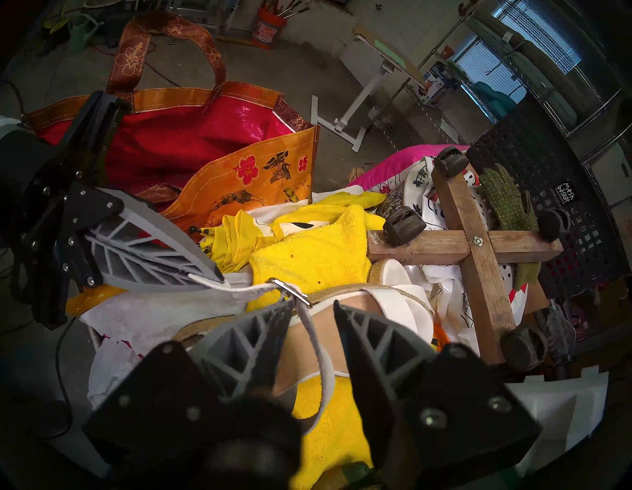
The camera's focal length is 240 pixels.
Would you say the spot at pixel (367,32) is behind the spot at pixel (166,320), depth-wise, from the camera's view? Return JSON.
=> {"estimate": true}
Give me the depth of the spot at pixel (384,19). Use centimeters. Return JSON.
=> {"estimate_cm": 236}
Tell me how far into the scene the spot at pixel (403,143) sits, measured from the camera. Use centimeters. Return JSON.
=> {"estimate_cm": 241}
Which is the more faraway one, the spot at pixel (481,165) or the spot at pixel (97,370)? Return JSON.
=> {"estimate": "spot at pixel (481,165)"}
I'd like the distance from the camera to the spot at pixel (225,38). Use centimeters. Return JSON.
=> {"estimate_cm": 196}
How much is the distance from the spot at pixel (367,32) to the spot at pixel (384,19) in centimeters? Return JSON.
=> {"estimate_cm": 139}
